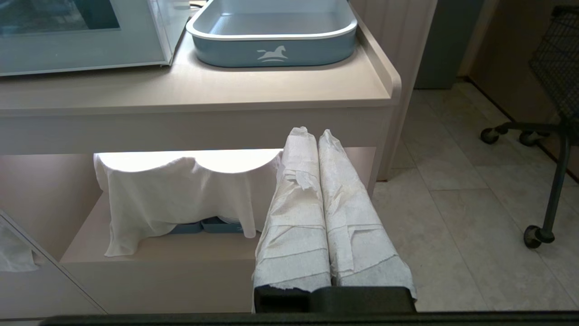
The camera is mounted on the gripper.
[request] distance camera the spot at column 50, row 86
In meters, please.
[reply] 0.52 meters
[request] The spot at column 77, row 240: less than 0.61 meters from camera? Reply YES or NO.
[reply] NO
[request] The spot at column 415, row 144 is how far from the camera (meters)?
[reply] 1.71 meters
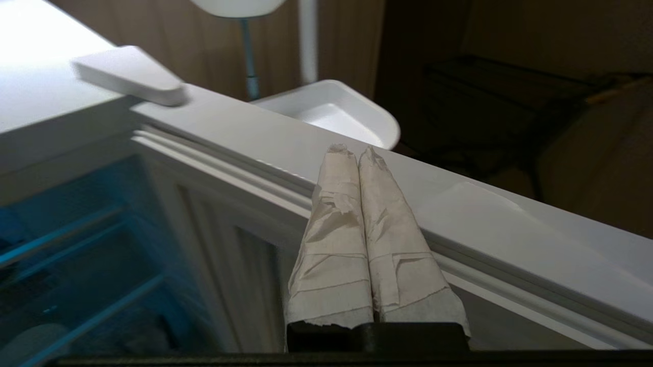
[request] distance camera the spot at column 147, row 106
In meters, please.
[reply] 0.19 meters
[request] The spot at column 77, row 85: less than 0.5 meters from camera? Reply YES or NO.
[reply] YES
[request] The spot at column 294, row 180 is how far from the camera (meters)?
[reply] 0.15 meters
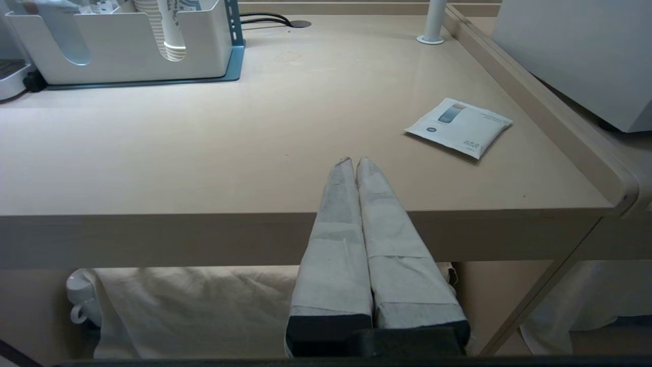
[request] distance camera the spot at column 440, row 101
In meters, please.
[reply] 0.50 meters
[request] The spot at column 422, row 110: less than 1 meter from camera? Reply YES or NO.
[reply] YES
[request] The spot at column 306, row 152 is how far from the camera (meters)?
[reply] 0.40 meters
